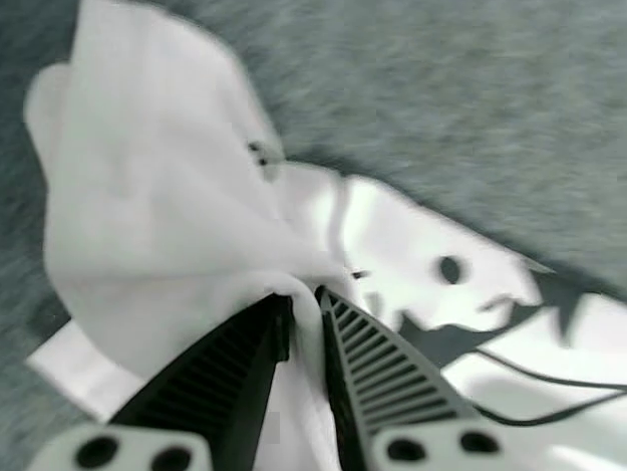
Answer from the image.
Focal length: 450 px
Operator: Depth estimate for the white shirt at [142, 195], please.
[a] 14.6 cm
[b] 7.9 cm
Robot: [a]
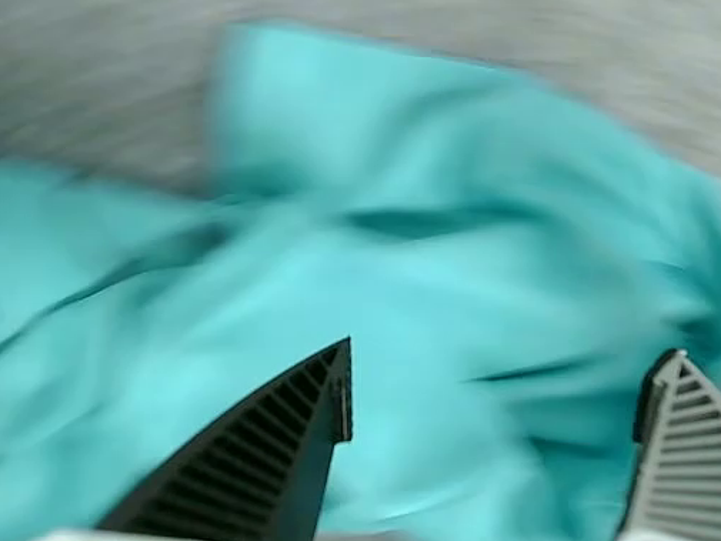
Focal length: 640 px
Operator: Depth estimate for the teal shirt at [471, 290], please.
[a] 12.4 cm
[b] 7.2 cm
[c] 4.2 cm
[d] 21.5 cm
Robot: [d]
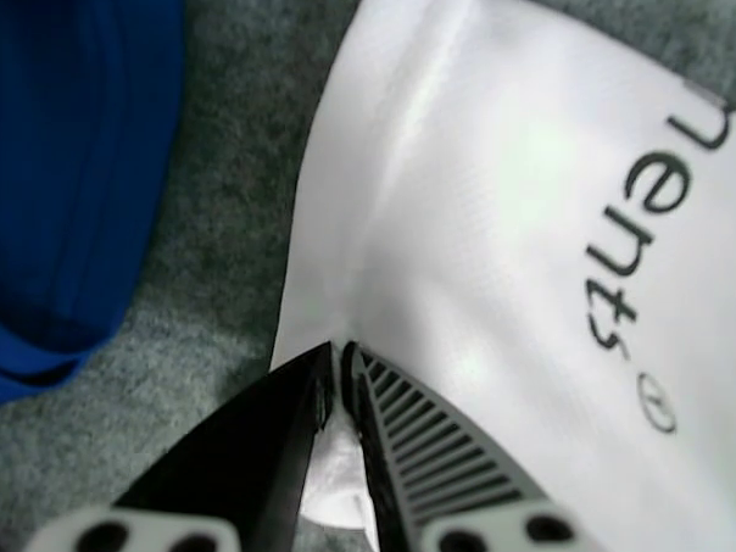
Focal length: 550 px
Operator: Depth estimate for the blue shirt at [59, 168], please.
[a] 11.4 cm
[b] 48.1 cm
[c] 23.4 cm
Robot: [a]
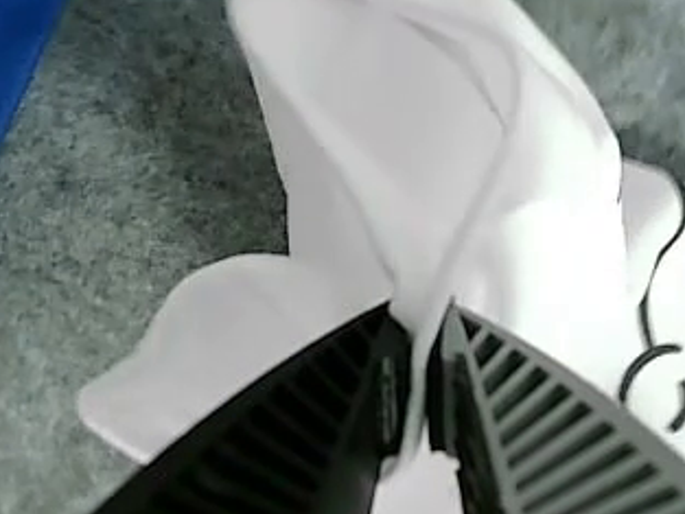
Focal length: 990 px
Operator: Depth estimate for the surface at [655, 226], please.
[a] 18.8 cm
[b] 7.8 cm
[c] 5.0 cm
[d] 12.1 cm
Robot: [a]
